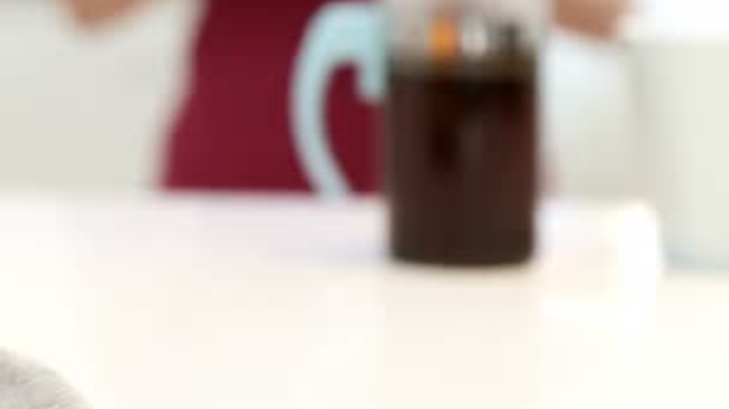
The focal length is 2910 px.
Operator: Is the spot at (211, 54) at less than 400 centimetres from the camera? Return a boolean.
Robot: True
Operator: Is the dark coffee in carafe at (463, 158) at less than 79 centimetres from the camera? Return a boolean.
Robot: False
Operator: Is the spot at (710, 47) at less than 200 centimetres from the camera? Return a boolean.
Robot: True
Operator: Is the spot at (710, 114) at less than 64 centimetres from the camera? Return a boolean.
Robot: False
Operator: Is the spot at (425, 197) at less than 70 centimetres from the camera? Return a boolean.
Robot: False
